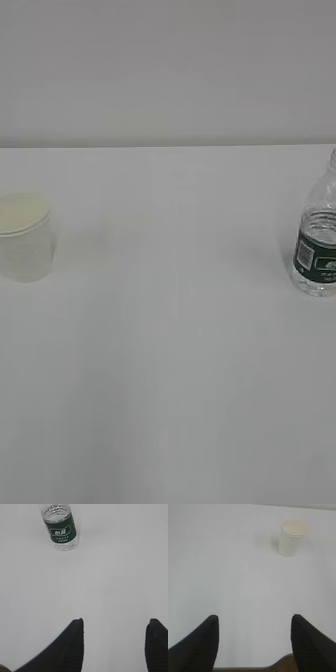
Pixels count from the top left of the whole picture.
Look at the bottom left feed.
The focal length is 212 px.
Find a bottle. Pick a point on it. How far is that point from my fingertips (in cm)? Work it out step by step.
Where the fingertips would meet: at (113, 626), depth: about 12.1 cm
Bottle: at (58, 522), depth: about 41.7 cm
Ahead = object depth - fingertip depth = 41.7 - 12.1 = 29.6 cm
Right of the fingertips: about -10.9 cm
Down from the fingertips: about -14.2 cm
Straight-line distance = sqrt(ahead^2 + right^2 + down^2) = sqrt(29.6^2 + (-10.9)^2 + (-14.2)^2) = 34.6 cm
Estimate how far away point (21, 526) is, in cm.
53.2
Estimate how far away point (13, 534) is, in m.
0.52
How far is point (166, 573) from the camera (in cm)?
42.9
